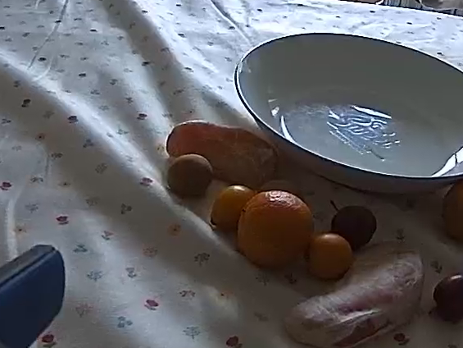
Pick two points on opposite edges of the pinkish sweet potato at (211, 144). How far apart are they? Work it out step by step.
Physical span ≈ 7.2 cm
Opposite edges: (174, 128), (274, 172)
Span in the image = sqrt((274 - 174)^2 + (172 - 128)^2) = 109 px
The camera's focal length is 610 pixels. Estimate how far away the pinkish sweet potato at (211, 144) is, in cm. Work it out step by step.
Distance from the camera = focal length * physical span / span in the image = 610 * 7.2 / 109 = 40.3 cm
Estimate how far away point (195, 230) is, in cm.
33.1
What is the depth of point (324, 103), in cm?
48.0
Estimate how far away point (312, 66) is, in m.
0.50
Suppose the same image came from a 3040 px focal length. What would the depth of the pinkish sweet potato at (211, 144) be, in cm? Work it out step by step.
Distance from the camera = focal length * physical span / span in the image = 3040 * 7.2 / 109 = 200.8 cm
